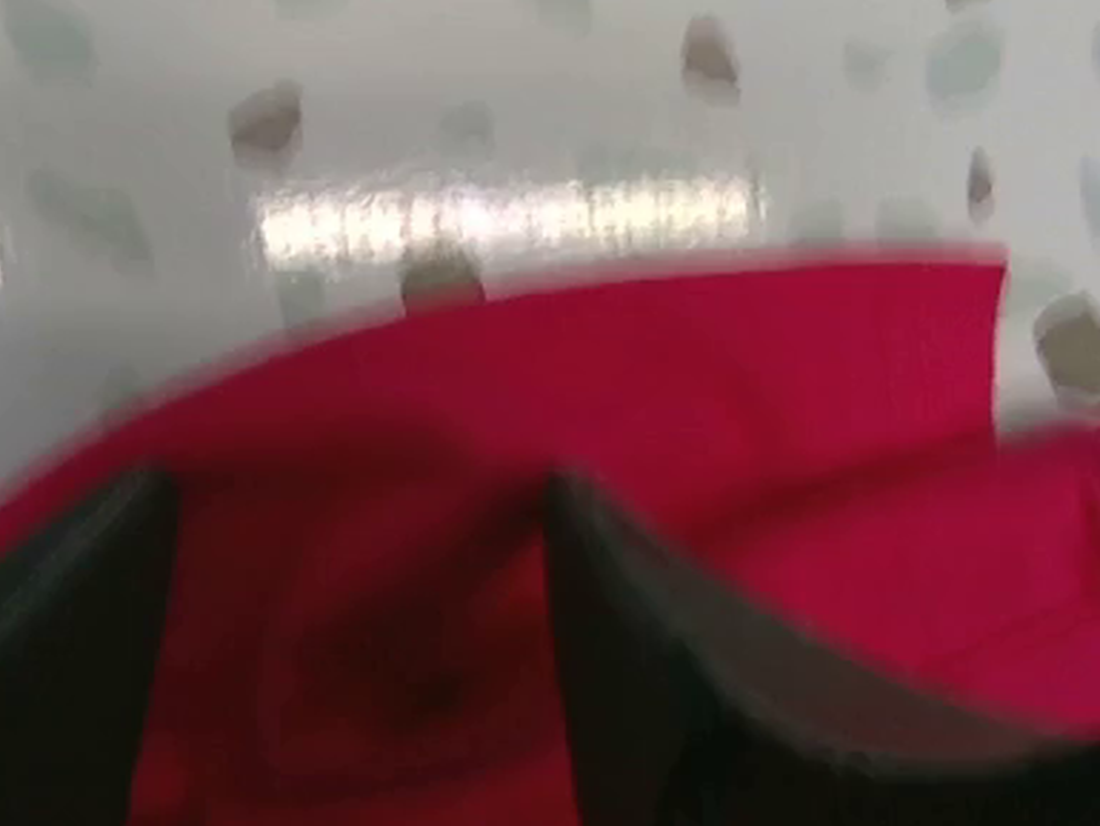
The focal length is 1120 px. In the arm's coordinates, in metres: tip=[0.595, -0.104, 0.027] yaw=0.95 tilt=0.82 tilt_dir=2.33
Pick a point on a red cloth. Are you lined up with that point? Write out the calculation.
Red cloth: pixel (352, 793)
Going straight down, the gripper lands at: (349, 484)
Offset right in the picture ≈ 0.000 m
Offset up in the picture ≈ -0.042 m
Picture right, in the arm's axes = (cos(yaw), sin(yaw)) = (cos(0.95), sin(0.95)) = (0.582, 0.813)
Picture up, in the arm's axes = (-sin(yaw), cos(yaw)) = (-0.813, 0.582)
Move = offset right × picture right + offset up × picture up = 0.000 × (0.582, 0.813) + (-0.042) × (-0.813, 0.582) = (0.034, -0.024) m
Target = tip + move = (0.595, -0.104) + (0.034, -0.024) = (0.629, -0.128) m
Length of the move = √(0.034² + (-0.024)²) = 0.042 m
Lined up (within 0.02 m)? 0.042 ≥ 0.02, so no
